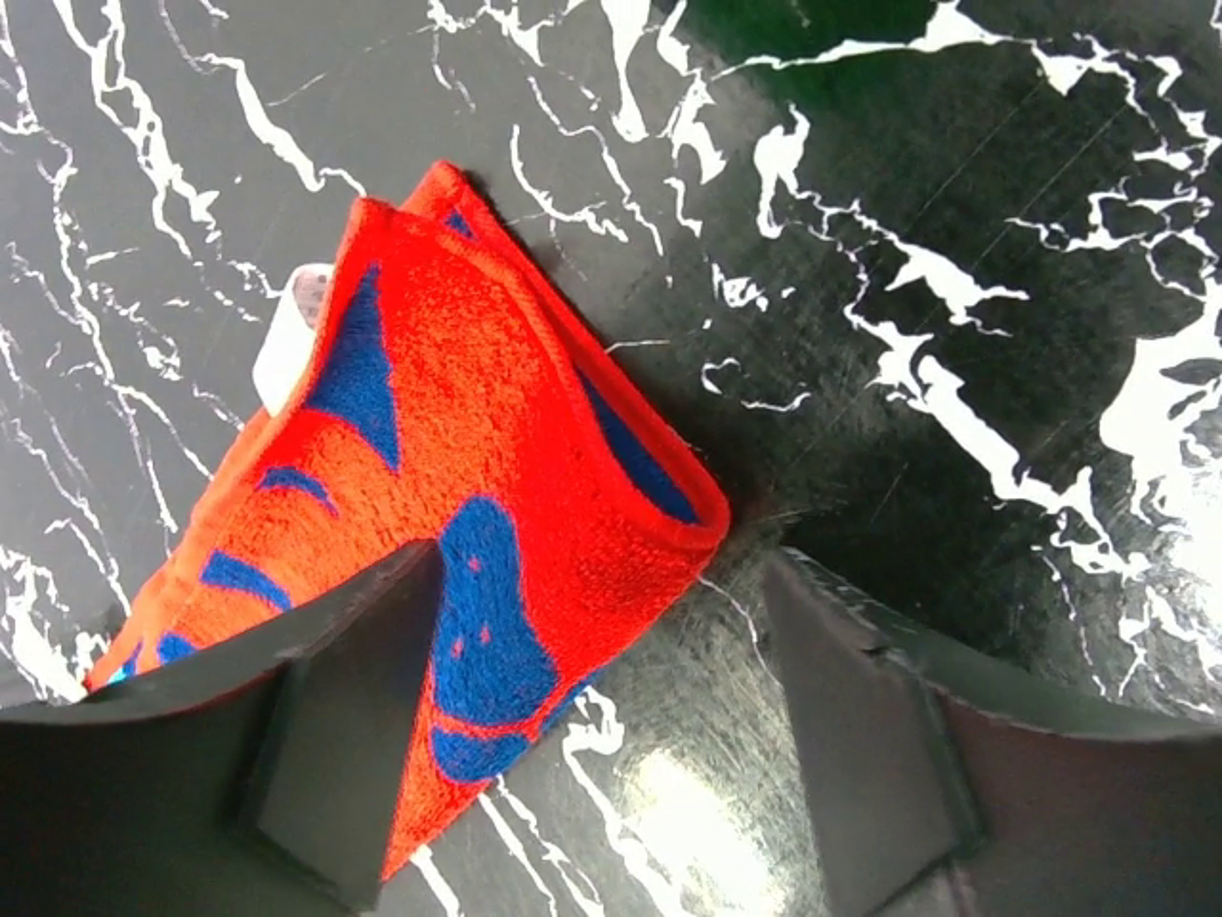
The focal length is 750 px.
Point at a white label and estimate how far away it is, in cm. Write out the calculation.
Position in the image: (281, 362)
Edge pixels: (264, 406), (321, 264)
Size in the image = sqrt((321 - 264)^2 + (406 - 264)^2) = 153 px
True size ≈ 3.9 cm
Distance = focal length * true size / size in the image = 750 * 3.9 / 153 = 19.1 cm
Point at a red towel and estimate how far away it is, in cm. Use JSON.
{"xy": [461, 415], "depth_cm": 17.9}
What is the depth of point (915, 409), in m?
0.137
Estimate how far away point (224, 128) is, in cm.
22.1
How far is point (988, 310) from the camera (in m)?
0.129
